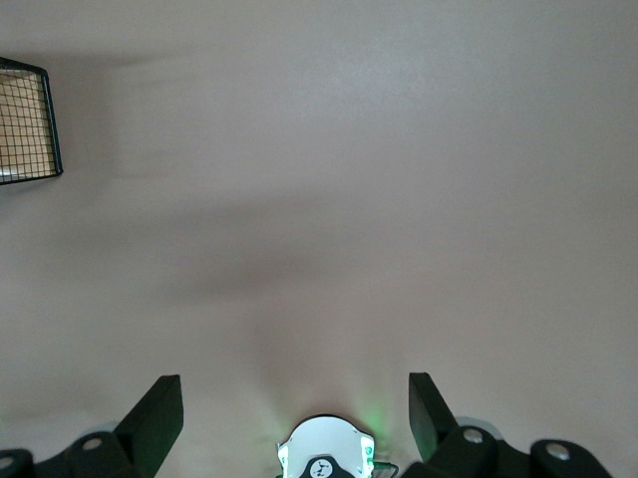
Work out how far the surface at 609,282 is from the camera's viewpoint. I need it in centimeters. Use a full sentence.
From the viewpoint of this photo, the surface at 609,282 is 66.2 cm away.
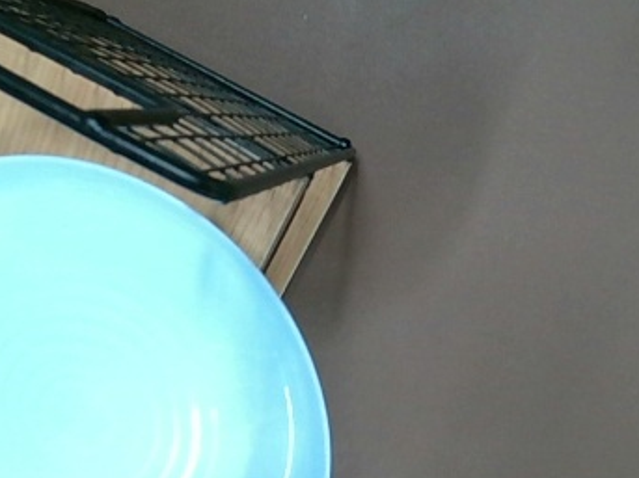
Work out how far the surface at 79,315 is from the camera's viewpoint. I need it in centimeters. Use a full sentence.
From the viewpoint of this photo, the surface at 79,315 is 23.6 cm away.
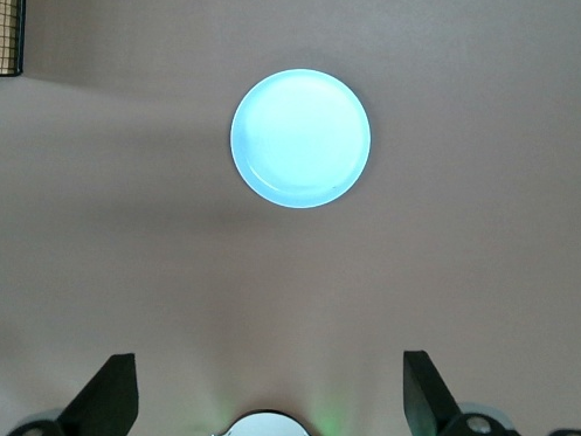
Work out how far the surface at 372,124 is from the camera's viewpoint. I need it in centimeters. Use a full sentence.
From the viewpoint of this photo, the surface at 372,124 is 60.1 cm away.
